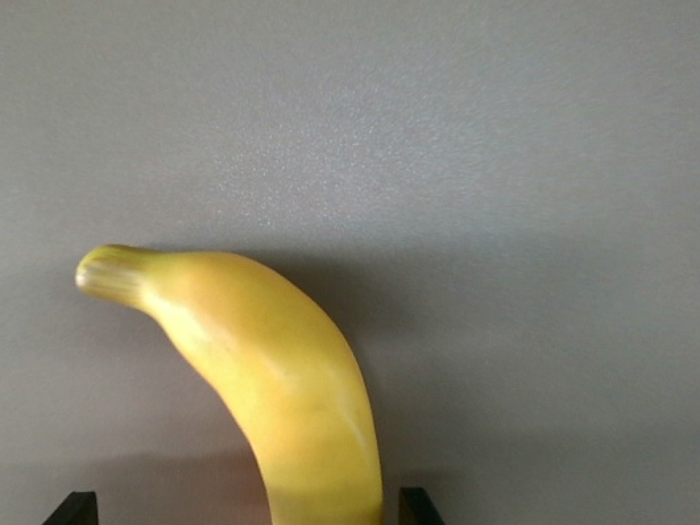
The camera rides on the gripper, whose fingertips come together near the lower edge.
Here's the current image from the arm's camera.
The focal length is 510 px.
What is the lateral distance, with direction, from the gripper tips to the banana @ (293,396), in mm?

right 13mm

